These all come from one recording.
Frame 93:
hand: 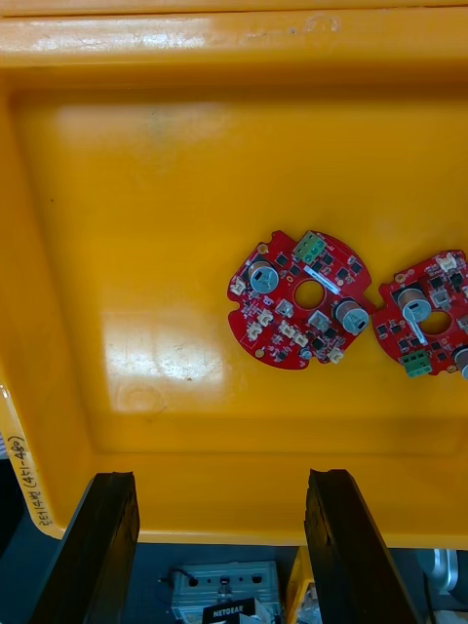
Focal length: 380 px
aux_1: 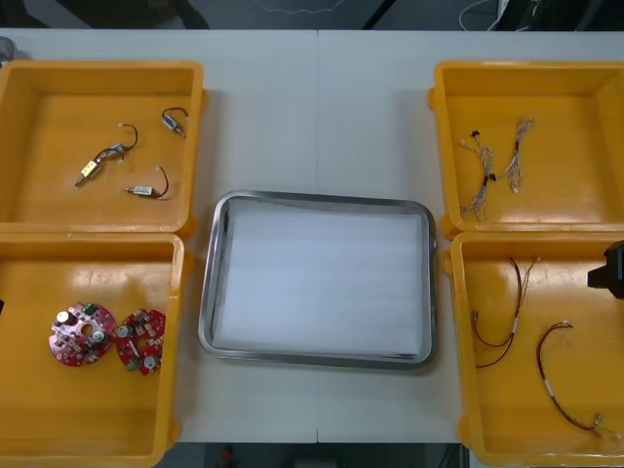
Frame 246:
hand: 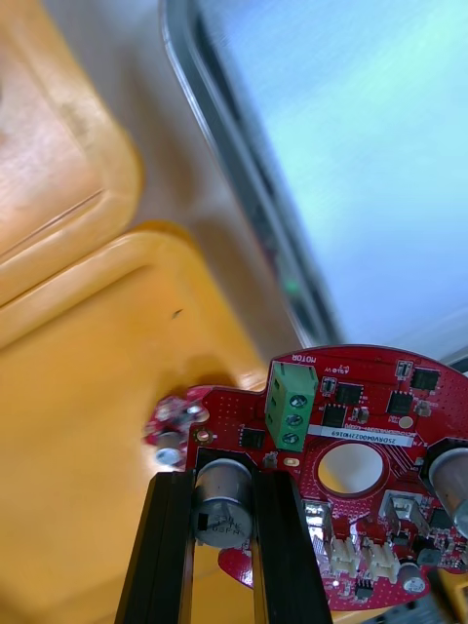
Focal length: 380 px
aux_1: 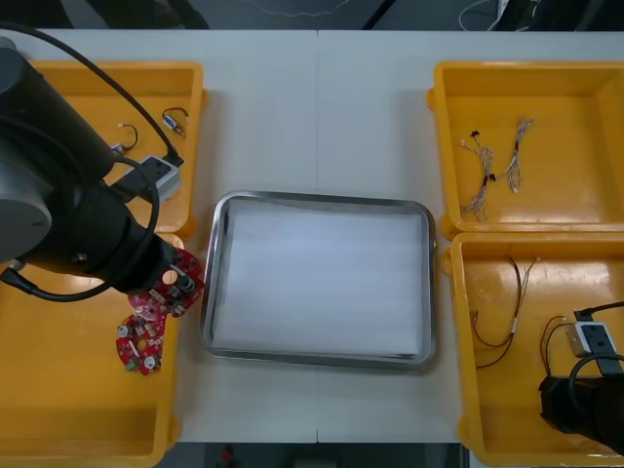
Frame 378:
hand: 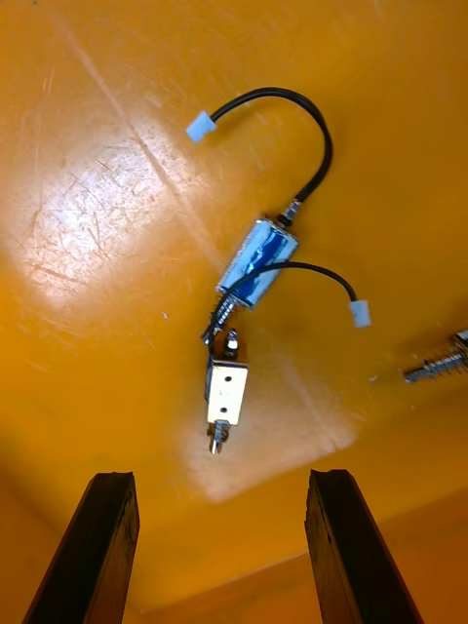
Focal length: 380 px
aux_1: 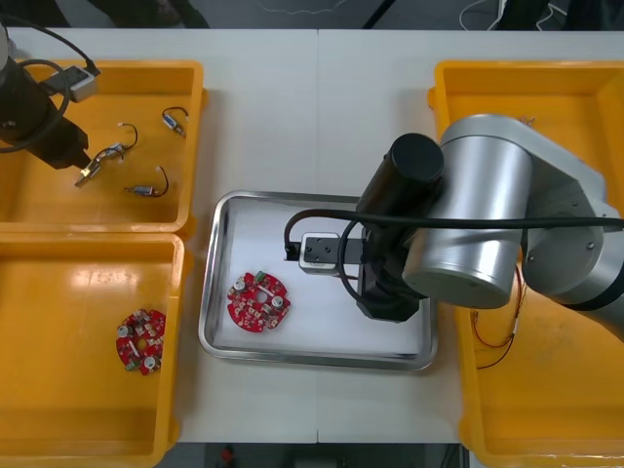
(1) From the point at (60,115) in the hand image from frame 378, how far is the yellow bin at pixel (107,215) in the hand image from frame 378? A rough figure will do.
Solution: Around 0.04 m.
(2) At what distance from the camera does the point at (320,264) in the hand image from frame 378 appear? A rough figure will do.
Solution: The point at (320,264) in the hand image from frame 378 sits about 0.14 m away.
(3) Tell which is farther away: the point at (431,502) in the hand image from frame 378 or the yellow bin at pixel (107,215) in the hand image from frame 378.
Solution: The point at (431,502) in the hand image from frame 378, I'd say.
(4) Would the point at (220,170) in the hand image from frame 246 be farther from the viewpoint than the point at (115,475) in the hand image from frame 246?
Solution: no
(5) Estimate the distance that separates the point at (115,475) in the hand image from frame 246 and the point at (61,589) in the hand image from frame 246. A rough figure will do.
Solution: I'd say 0.14 m.
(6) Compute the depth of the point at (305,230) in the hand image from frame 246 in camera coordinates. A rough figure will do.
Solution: It's 0.22 m away.
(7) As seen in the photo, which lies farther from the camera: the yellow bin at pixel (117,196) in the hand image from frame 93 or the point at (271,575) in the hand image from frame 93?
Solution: The point at (271,575) in the hand image from frame 93, it's more distant.
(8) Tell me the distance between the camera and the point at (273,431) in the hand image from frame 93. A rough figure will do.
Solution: Somewhere near 0.31 m.
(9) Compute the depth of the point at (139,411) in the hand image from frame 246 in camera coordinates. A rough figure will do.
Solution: I'd say 0.26 m.
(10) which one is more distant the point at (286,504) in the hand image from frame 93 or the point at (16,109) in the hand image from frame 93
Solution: Probably the point at (286,504) in the hand image from frame 93.
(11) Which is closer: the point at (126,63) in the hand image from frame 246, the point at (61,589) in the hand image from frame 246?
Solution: Pretty sure it's the point at (126,63) in the hand image from frame 246.
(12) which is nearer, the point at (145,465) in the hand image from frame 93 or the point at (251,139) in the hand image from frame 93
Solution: the point at (251,139) in the hand image from frame 93
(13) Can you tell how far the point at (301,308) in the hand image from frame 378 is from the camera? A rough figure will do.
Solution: The depth is 0.15 m.
